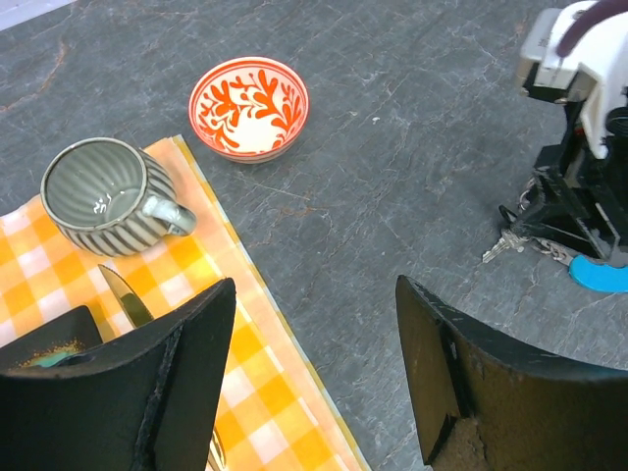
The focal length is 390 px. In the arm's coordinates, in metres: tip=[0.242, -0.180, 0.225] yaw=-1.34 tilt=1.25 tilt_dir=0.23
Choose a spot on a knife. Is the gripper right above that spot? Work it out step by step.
Knife: at (131, 304)
Where the gripper would land: (319, 343)
Offset right in the image ≈ -0.173 m
Offset up in the image ≈ 0.033 m
Image right, in the arm's axes = (cos(yaw), sin(yaw)) = (cos(-1.34), sin(-1.34)) = (0.229, -0.973)
Image up, in the arm's axes = (-sin(yaw), cos(yaw)) = (0.973, 0.229)
Move = offset right × image right + offset up × image up = -0.173 × (0.229, -0.973) + 0.033 × (0.973, 0.229) = (-0.008, 0.176) m
Goal = tip + move = (0.242, -0.180) + (-0.008, 0.176) = (0.234, -0.004) m
Distance to move = √((-0.008)² + 0.176²) = 0.176 m
Lined up (within 0.02 m)? 0.176 ≥ 0.02, so no
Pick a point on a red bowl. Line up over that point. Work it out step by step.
Red bowl: at (249, 103)
Where the gripper would land: (319, 343)
Offset right in the image ≈ -0.074 m
Offset up in the image ≈ 0.244 m
Image right, in the arm's axes = (cos(yaw), sin(yaw)) = (cos(-1.34), sin(-1.34)) = (0.229, -0.973)
Image up, in the arm's axes = (-sin(yaw), cos(yaw)) = (0.973, 0.229)
Move = offset right × image right + offset up × image up = -0.074 × (0.229, -0.973) + 0.244 × (0.973, 0.229) = (0.220, 0.128) m
Goal = tip + move = (0.242, -0.180) + (0.220, 0.128) = (0.462, -0.052) m
Distance to move = √(0.220² + 0.128²) = 0.255 m
Lined up before the move (within 0.02 m)? 0.255 ≥ 0.02, so no
